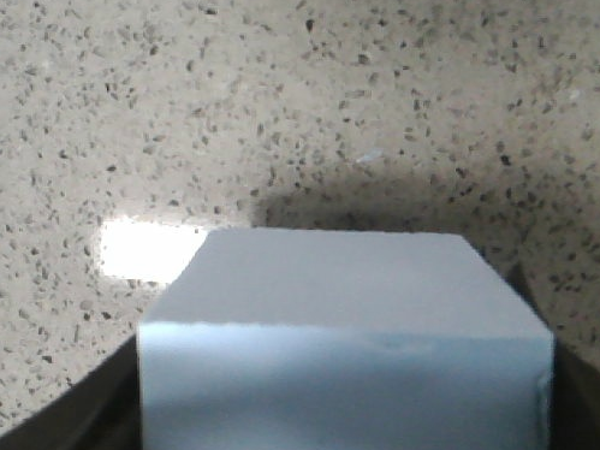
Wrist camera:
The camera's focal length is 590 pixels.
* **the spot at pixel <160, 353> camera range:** 83 millimeters
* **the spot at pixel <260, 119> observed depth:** 156 millimeters
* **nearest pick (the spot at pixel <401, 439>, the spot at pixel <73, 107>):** the spot at pixel <401, 439>
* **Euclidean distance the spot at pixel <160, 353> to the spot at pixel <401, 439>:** 35 millimeters
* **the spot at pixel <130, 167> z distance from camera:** 162 millimeters
